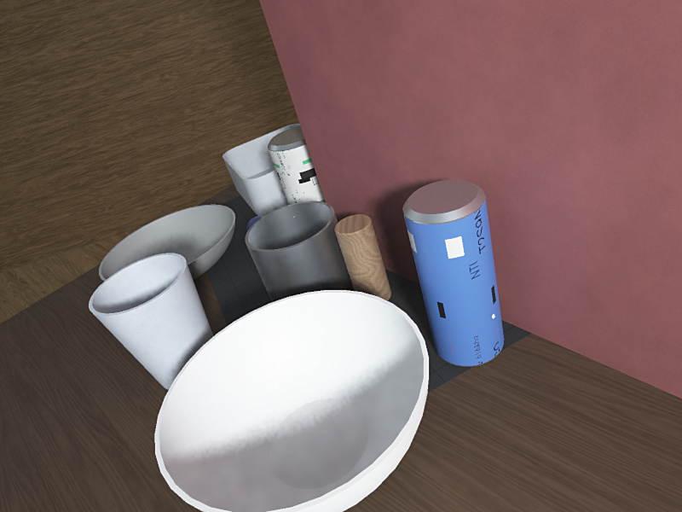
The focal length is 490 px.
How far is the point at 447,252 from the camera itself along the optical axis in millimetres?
308

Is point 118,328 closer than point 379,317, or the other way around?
point 379,317

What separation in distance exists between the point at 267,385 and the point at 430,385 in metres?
0.126

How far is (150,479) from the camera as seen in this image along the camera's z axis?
0.363 m

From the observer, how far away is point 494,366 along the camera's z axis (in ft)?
1.187

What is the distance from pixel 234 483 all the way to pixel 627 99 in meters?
0.315

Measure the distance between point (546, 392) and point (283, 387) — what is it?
19.3 centimetres

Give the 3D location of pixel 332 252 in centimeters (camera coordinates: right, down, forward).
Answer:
(-0.7, -0.3, 43.7)

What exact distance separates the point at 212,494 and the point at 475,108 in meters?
0.286

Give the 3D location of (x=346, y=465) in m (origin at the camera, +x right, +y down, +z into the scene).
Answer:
(0.004, 0.138, 0.322)

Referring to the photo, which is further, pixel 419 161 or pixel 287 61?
pixel 287 61

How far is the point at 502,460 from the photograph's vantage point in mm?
300

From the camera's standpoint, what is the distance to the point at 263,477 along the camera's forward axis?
1.080 feet

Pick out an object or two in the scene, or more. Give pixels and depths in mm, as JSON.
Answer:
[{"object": "bowl", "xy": [295, 406], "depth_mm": 375}, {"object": "cylinder", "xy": [362, 256], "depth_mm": 425}, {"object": "cup", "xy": [158, 320], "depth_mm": 387}]

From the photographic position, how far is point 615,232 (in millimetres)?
275

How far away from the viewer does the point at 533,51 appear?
0.256 metres

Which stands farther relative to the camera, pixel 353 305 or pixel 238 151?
pixel 238 151

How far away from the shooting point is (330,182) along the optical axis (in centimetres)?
49.5
